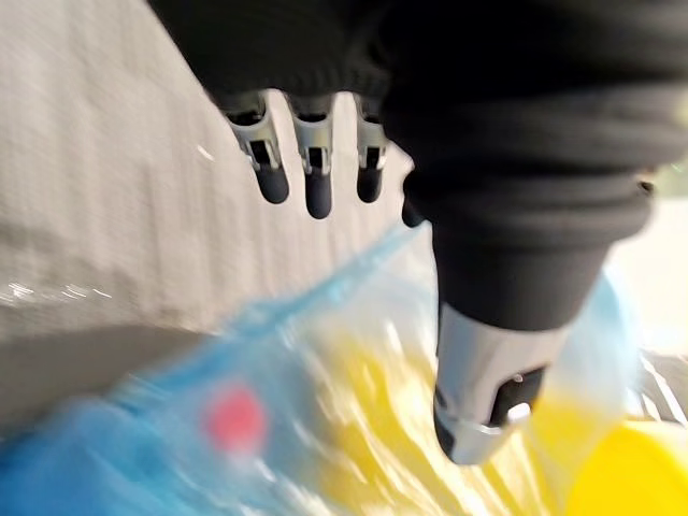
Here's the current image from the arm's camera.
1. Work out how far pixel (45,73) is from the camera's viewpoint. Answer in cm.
That's 43.9 cm.
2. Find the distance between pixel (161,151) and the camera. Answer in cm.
56.7 cm, roughly.
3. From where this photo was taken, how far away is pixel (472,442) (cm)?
The depth is 7.9 cm.
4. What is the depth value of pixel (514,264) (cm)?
Its depth is about 5.2 cm.
